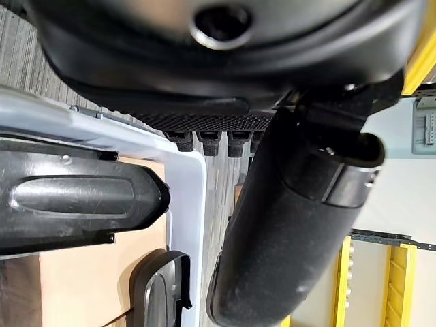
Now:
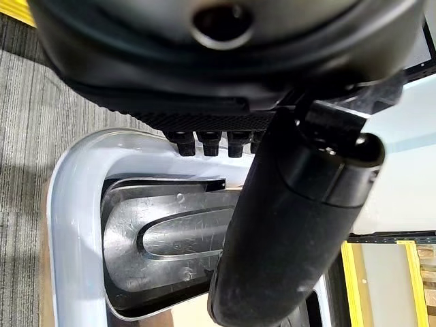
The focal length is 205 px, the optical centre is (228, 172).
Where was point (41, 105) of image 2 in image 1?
out of view
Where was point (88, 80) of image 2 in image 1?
on the gripper
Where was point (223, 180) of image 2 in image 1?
[116, 152]
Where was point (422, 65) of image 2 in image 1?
hidden
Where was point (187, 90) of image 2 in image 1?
on the gripper
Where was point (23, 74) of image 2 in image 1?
out of view
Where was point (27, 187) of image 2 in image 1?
out of view
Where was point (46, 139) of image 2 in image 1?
out of view
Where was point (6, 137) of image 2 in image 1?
out of view
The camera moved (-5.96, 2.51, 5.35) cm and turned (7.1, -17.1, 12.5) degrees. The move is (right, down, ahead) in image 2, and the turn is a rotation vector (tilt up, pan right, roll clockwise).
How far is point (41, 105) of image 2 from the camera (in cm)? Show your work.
In image 1: out of view, so can't triangulate
Estimated depth ≈ 47.5 cm
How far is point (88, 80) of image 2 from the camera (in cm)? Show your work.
In image 1: it moves with the camera, so can't triangulate
Estimated depth ≈ 5.3 cm
